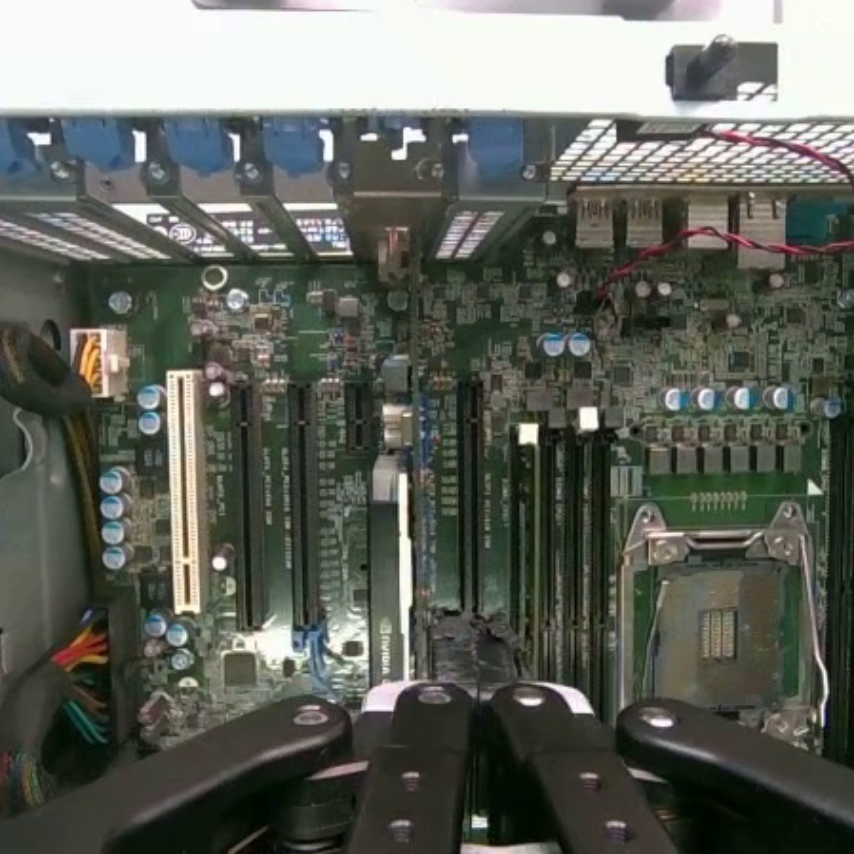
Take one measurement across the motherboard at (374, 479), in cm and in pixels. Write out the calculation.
True span ≈ 27.3 cm
Edge pixels: (101, 479), (832, 479)
Apparent span = 832 − 101 = 731 px
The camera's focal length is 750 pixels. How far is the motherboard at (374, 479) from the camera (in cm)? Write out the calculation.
Depth = focal length × true span ÷ apparent span = 750 × 27.3 ÷ 731 = 28.0 cm
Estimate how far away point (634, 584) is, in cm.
28.3
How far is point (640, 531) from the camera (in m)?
0.283
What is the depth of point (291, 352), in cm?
27.4
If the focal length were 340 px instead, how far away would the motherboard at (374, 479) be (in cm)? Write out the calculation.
Depth = focal length × true span ÷ apparent span = 340 × 27.3 ÷ 731 = 12.7 cm
